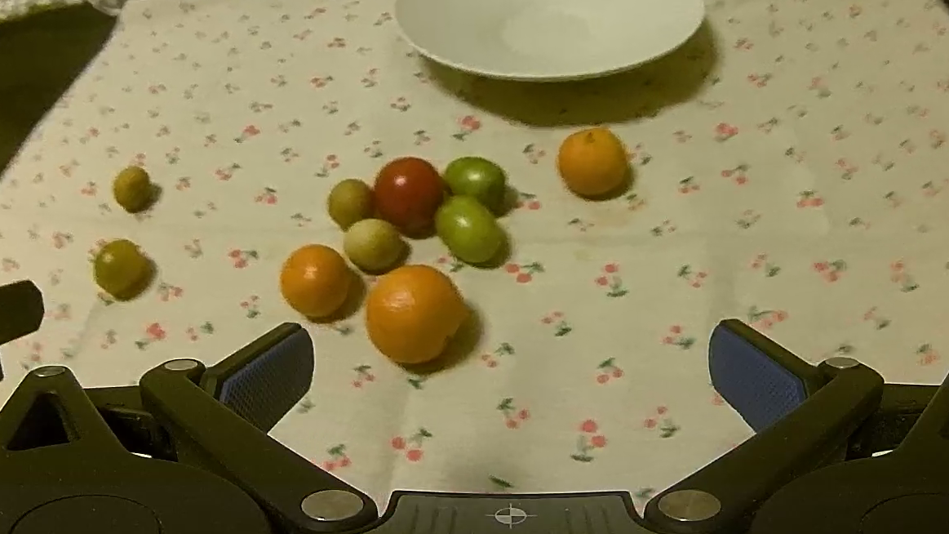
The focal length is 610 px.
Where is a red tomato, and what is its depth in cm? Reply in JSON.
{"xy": [408, 194], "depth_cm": 29.4}
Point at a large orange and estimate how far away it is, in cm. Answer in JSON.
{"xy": [416, 313], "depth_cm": 23.8}
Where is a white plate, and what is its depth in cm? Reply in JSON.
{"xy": [549, 6], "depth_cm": 45.4}
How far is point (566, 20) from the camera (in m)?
0.443
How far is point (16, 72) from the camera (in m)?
0.616
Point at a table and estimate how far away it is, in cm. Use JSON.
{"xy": [839, 205], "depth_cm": 29.9}
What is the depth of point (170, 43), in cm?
48.6
